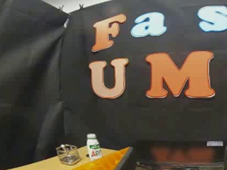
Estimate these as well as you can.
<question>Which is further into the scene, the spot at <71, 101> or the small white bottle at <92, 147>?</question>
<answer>The spot at <71, 101>.</answer>
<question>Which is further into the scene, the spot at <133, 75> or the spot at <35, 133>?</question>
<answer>The spot at <35, 133>.</answer>
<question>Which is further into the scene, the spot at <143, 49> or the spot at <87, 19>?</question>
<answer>The spot at <87, 19>.</answer>
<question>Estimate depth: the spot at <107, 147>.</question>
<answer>Roughly 113.3 centimetres.</answer>
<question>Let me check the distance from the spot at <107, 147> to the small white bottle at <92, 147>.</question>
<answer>Roughly 38.5 centimetres.</answer>
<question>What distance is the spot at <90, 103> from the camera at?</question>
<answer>Roughly 122.9 centimetres.</answer>
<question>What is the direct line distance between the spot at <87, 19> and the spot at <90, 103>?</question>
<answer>Roughly 75.1 centimetres.</answer>
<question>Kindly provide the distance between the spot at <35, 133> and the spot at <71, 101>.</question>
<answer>Roughly 42.6 centimetres.</answer>
